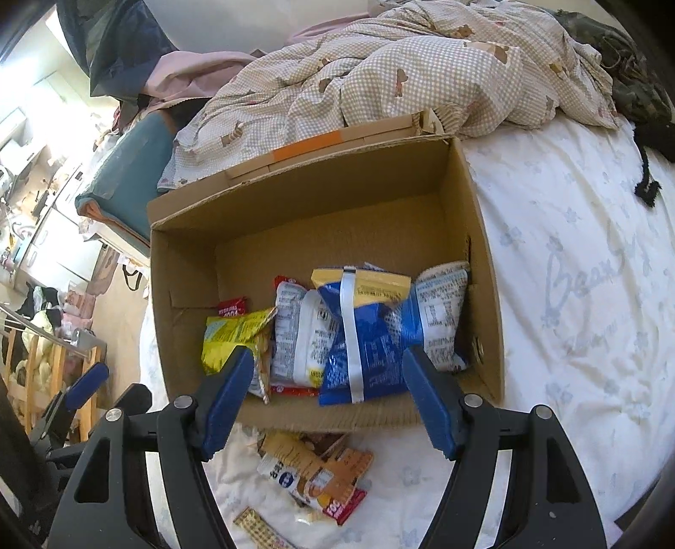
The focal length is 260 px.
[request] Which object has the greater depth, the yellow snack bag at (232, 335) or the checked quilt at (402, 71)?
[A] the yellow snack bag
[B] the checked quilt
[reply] B
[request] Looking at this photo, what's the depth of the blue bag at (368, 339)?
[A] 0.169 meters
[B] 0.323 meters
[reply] A
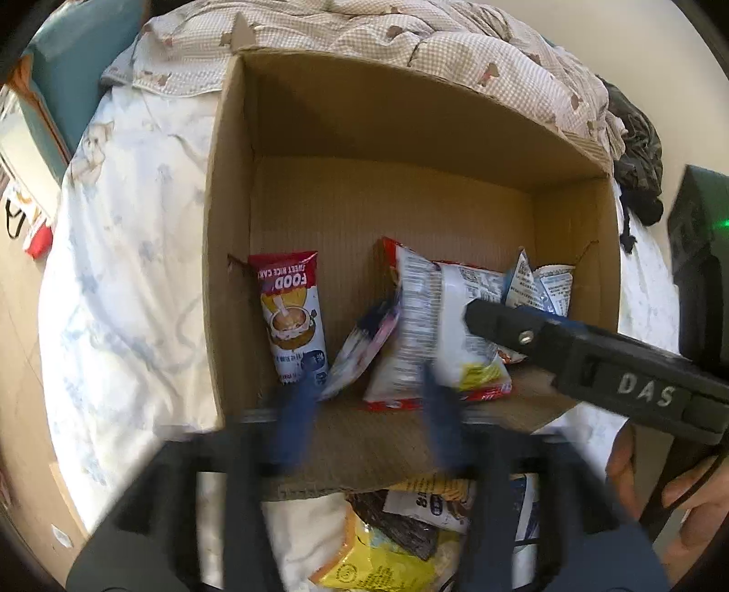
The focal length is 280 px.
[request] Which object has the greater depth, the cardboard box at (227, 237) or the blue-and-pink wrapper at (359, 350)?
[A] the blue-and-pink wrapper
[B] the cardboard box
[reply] A
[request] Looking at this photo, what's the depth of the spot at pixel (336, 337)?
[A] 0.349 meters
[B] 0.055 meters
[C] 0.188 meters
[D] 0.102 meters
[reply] C
